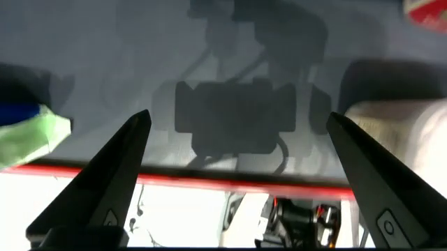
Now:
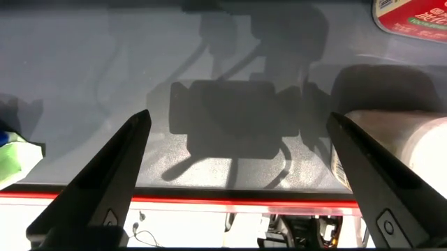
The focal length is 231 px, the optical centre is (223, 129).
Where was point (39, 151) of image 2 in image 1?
[68, 125]
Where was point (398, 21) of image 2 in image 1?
[426, 15]
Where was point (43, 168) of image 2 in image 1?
[70, 142]
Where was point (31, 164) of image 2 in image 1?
[59, 137]
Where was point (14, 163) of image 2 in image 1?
[42, 135]
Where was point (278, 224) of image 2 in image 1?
[276, 226]
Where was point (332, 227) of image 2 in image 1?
[330, 232]
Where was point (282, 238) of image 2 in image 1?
[280, 240]
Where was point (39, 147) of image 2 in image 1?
[68, 121]
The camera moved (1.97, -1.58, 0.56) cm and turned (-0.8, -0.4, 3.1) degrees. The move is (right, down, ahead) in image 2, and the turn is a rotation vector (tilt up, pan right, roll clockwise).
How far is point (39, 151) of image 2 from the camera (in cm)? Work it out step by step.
Same point in image 1: (68, 125)
Lens distortion: small
Corrected for the turn = (68, 125) rotated by (0.8, 0.4, -3.1) degrees = (70, 130)
Shift in x = 70 - 39 = 31 px
Pixels from centre = 70 - 223 = -153 px
Depth = (focal length * move right - pixels from centre * move ahead) / shift = (231 * 1.97 - (-153) * 0.56) / 31 = (455.07 - (-85.68)) / 31 = 540.75 / 31 = 17.4 cm
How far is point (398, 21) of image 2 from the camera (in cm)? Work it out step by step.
Same point in image 1: (426, 15)
Lens distortion: small
Corrected for the turn = (426, 15) rotated by (0.8, 0.4, -3.1) degrees = (424, -1)
Shift in x = 424 - 398 = 26 px
Pixels from centre = 424 - 223 = 201 px
Depth = (focal length * move right - pixels from centre * move ahead) / shift = (231 * 1.97 - 201 * 0.56) / 26 = (455.07 - 112.56) / 26 = 342.51 / 26 = 13.2 cm
